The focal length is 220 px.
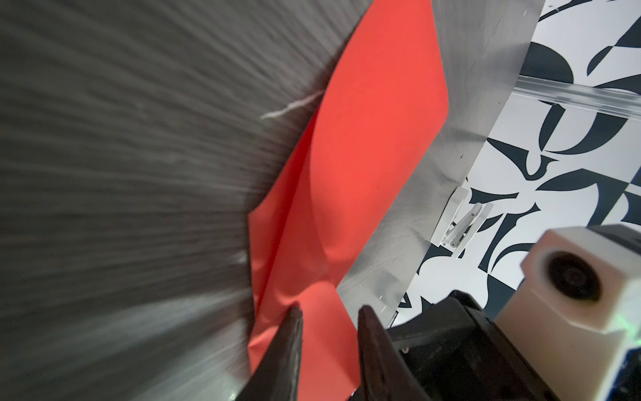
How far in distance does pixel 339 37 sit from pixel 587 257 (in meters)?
0.13

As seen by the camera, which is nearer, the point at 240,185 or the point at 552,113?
the point at 240,185

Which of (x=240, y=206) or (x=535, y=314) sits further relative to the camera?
(x=535, y=314)

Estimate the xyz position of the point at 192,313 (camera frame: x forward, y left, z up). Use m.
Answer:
(0.067, 0.041, -0.034)

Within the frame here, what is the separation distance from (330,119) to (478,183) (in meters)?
0.73

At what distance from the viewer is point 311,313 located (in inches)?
3.96

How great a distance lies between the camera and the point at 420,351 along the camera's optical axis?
0.454ft

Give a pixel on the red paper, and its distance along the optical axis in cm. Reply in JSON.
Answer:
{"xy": [364, 156], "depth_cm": 9.7}

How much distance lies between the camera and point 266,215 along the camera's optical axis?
7.2 centimetres

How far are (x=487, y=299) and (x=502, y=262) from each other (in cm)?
10.5

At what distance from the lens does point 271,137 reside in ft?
0.20

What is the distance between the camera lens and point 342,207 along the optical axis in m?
0.10

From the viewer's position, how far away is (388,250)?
9.68 inches

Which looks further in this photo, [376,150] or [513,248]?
[513,248]

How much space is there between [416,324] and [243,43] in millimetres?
153

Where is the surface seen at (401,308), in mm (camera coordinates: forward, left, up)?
(732, -243, -355)

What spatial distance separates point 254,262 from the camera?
0.250 feet

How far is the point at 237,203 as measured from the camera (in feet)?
0.21
